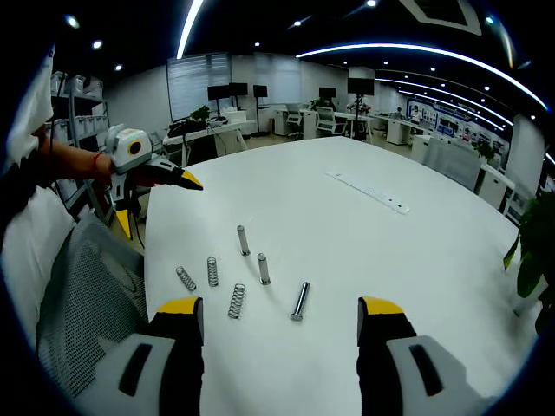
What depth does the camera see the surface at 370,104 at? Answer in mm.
4825

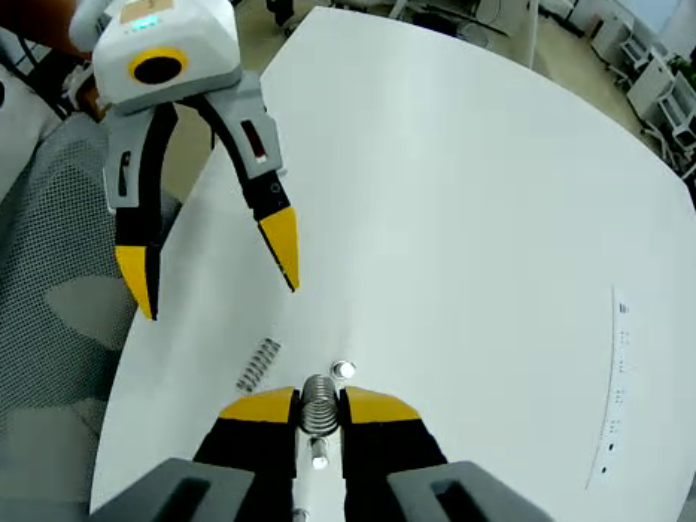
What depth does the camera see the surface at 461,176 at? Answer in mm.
363

